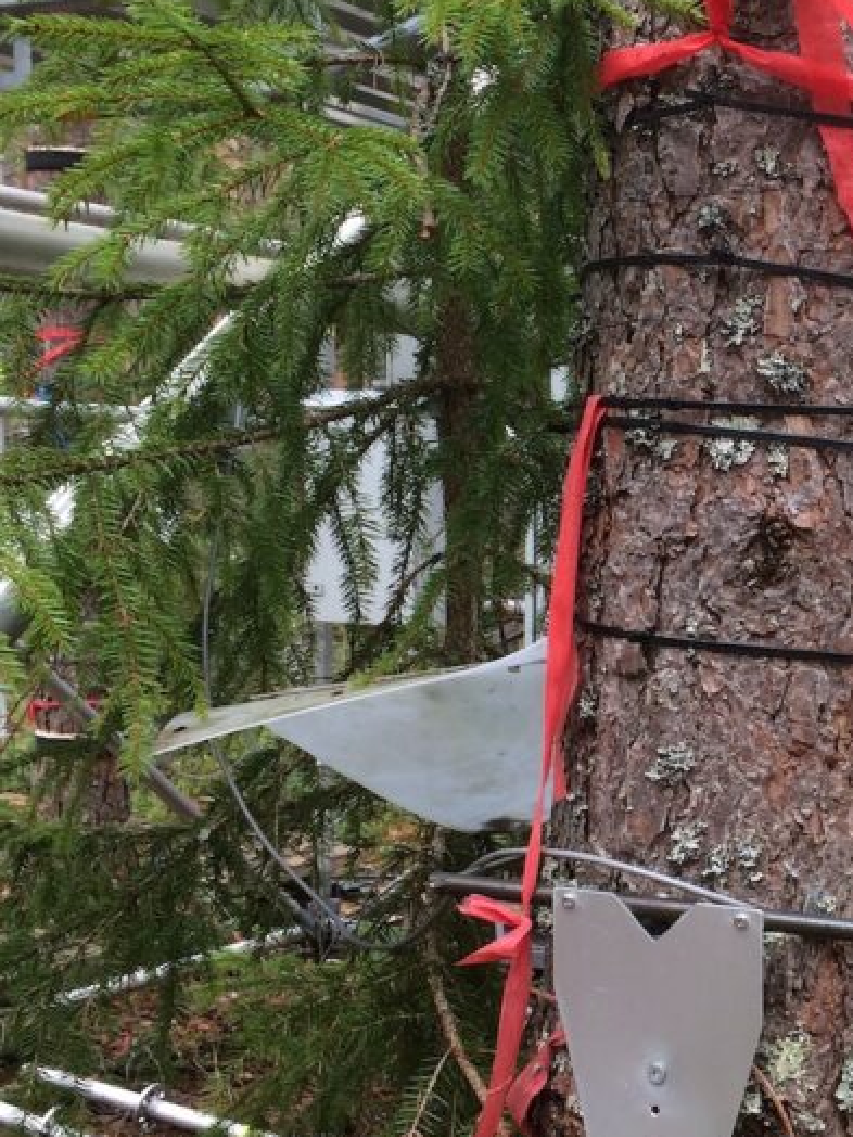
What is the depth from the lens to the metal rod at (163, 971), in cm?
230.6
